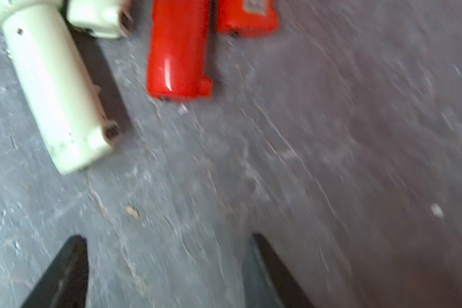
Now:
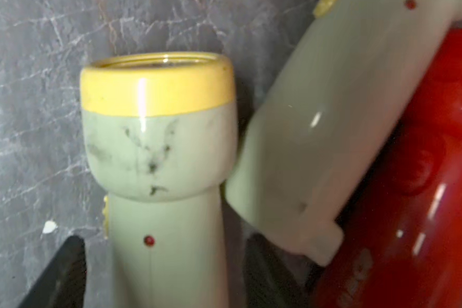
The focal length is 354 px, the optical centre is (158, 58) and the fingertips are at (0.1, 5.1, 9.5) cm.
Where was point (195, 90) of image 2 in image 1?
out of view
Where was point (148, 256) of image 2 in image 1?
[22, 39]
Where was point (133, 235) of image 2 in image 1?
[12, 32]
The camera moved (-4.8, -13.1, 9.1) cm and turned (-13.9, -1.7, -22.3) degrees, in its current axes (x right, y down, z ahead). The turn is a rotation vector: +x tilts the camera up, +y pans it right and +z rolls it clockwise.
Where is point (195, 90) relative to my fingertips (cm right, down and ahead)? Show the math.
Match in image 1: out of view, so can't triangulate
Estimated depth ≈ 8.7 cm
Right of the camera = (x − centre x) × depth / focal length = (195 − 158) × 8.7 / 354 = 0.9 cm
Down from the camera = (y − centre y) × depth / focal length = (90 − 58) × 8.7 / 354 = 0.8 cm
Offset = (right, down, depth) − fingertips = (0.9, 0.8, 8.7) − (0.1, 5.1, 9.5) = (0.8, -4.3, -0.8) cm
Between the fingers? no
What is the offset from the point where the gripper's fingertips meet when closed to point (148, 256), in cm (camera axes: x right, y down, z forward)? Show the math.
Match in image 1: (22, 39)
Lens distortion: small
Corrected for the turn = (22, 39) rotated by (13.9, 1.7, 22.3) degrees = (61, -99)
Parallax in y = -99 − 256 = -355 px
Pixels from centre = -99 − 58 = -157 px
Depth = (focal length × move down − pixels from centre × move ahead) / parallax = (354 × (-13.1) − (-157) × 9.1) / (-355) = (-4637.4 − (-1428.7)) / (-355) = -3208.7 / (-355) = 9.0 cm
Right of the camera ≈ -0.3 cm
Down from the camera ≈ 4.7 cm
Offset = (right, down, depth) − fingertips = (-0.3, 4.7, 9.0) − (0.1, 5.1, 9.5) = (-0.4, -0.4, -0.5) cm
Between the fingers? yes
